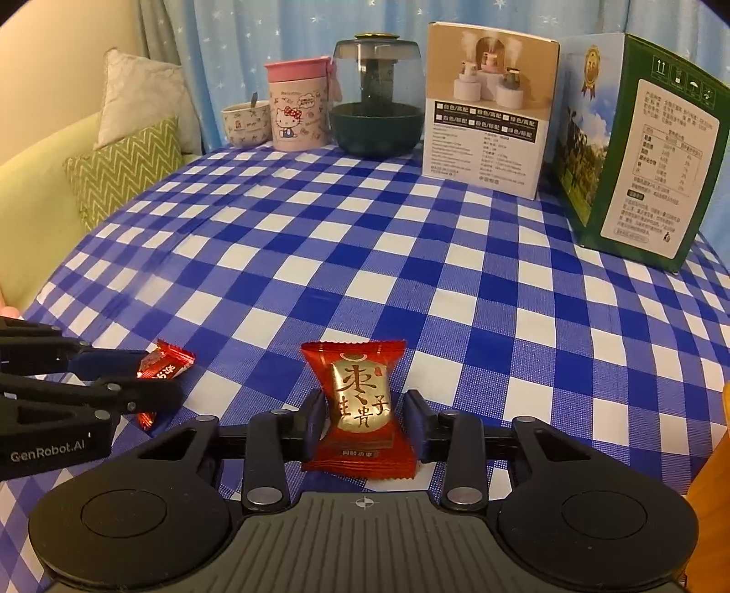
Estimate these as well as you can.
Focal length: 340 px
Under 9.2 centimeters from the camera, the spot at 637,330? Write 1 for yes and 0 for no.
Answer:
0
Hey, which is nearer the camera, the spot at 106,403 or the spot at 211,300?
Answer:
The spot at 106,403
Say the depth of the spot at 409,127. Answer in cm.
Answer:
Approx. 37.2 centimeters
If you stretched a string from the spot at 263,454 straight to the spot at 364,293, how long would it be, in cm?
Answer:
Approx. 16.2 centimeters
